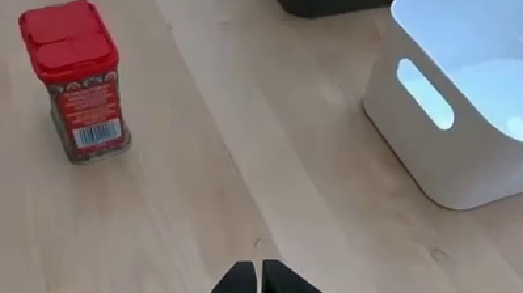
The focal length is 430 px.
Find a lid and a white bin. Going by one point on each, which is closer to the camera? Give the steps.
Lid: at (71, 45), depth ≈ 24.3 cm
White bin: at (498, 96), depth ≈ 35.8 cm
Depths: 24.3 < 35.8
Closer: lid
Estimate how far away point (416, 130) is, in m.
0.286
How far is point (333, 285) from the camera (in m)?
0.261
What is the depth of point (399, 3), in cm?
28.4
